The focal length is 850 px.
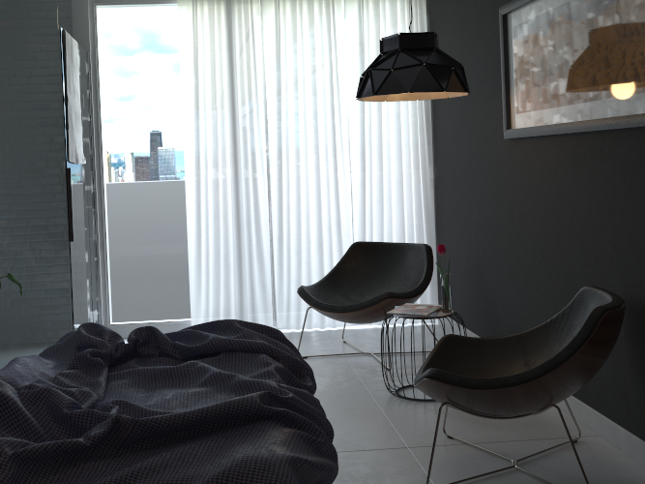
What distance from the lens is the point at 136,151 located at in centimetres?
623

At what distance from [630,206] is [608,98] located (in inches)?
18.3

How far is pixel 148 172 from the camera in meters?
6.25

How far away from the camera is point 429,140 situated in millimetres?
6376

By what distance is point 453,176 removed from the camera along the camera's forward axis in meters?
5.92

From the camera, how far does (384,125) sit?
20.8 ft

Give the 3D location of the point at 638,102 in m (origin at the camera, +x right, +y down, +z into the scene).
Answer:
(1.22, -0.54, 3.34)

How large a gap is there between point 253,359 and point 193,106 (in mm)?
3530

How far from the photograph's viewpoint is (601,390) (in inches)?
152

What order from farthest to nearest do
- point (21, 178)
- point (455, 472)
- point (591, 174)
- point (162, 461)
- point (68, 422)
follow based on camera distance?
point (21, 178), point (591, 174), point (455, 472), point (68, 422), point (162, 461)

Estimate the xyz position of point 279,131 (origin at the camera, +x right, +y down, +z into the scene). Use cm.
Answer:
(-31, -81, 617)

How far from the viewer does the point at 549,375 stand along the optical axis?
310 centimetres

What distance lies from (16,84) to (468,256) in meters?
3.03

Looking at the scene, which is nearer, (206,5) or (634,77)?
(634,77)

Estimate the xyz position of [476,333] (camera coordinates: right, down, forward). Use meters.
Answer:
(0.98, 0.58, 5.61)

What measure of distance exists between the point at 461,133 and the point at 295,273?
1619mm

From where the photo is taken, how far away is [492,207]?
5136 mm

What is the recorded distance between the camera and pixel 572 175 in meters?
3.99

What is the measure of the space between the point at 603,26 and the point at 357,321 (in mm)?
2394

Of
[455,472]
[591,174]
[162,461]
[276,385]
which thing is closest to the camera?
[162,461]

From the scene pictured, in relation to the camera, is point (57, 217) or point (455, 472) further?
point (57, 217)

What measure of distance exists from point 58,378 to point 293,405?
86 centimetres

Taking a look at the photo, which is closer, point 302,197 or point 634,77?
point 634,77
